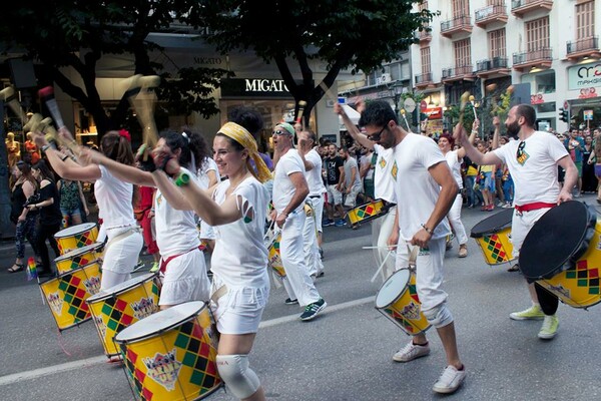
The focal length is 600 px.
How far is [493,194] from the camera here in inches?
572

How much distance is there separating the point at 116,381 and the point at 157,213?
1.35 metres

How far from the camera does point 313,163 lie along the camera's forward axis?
7.63 m

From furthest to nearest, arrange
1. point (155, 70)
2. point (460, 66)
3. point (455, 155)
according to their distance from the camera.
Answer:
point (460, 66), point (155, 70), point (455, 155)

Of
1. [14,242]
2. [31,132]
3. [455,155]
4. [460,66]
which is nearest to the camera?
[31,132]

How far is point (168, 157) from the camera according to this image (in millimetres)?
2654

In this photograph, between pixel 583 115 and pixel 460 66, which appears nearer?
pixel 583 115

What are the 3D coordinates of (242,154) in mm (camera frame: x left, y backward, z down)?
(310, -3238, -245)

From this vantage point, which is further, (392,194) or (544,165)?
(392,194)

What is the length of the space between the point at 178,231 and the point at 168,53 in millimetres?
14556

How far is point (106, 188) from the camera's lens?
16.1 ft

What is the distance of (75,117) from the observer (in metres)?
16.8

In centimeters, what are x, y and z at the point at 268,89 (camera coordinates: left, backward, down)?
(106, -2025, -372)

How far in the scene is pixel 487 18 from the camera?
4350cm

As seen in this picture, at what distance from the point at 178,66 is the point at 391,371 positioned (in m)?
15.2

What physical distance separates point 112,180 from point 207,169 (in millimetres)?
776

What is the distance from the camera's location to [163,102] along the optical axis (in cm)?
1588

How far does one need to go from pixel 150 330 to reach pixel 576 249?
263cm

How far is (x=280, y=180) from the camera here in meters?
6.12

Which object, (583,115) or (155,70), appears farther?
(583,115)

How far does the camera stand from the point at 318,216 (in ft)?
25.7

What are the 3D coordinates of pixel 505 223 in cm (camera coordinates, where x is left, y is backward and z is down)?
(-217, -639, 24)

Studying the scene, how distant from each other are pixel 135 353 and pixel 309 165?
15.1 feet
